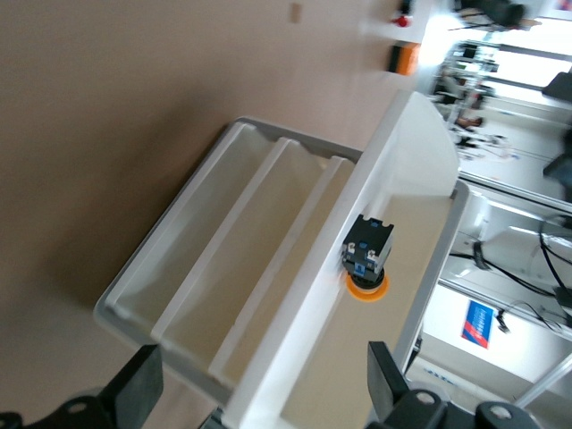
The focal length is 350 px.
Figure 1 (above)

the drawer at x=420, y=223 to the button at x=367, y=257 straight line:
124 millimetres
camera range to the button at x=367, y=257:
266 millimetres
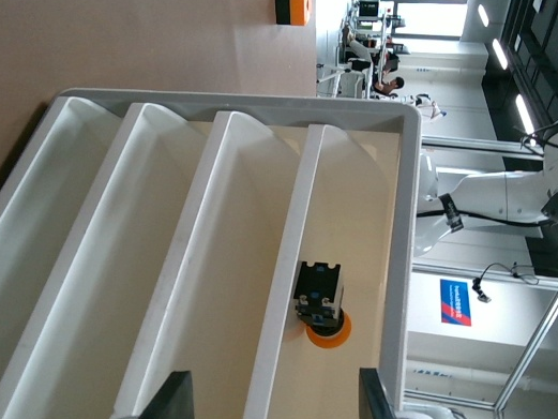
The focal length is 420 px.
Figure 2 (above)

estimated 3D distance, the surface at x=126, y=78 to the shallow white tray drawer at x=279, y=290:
312 millimetres
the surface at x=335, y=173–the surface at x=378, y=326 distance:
129 millimetres
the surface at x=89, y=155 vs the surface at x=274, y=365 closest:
the surface at x=274, y=365
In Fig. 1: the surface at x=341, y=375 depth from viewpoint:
298 millimetres
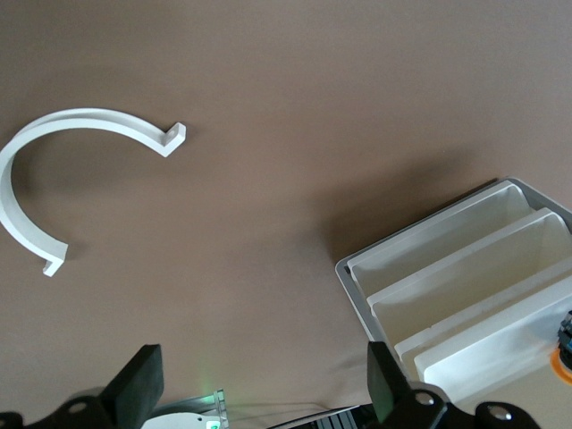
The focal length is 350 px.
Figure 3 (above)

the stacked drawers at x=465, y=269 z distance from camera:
423 millimetres
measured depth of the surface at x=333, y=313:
559 millimetres
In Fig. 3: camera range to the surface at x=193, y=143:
326 millimetres
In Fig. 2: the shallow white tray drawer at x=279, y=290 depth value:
240 millimetres
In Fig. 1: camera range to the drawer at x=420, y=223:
361 millimetres
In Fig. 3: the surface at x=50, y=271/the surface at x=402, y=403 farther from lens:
the surface at x=50, y=271
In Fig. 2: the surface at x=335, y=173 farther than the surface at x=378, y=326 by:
80 millimetres
